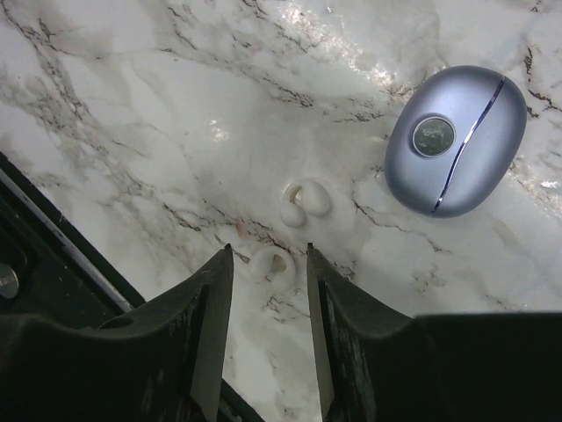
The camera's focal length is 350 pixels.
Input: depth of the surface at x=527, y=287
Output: 0.160 meters.
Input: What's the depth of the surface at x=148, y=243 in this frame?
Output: 0.229 meters.
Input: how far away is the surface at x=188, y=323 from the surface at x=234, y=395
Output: 0.177 meters.
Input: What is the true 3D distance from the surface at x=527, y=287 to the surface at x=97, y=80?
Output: 0.270 meters.
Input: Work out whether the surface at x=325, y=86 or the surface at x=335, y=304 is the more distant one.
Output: The surface at x=325, y=86.
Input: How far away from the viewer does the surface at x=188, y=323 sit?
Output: 0.081 meters.
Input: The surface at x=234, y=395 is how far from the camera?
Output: 0.230 meters.
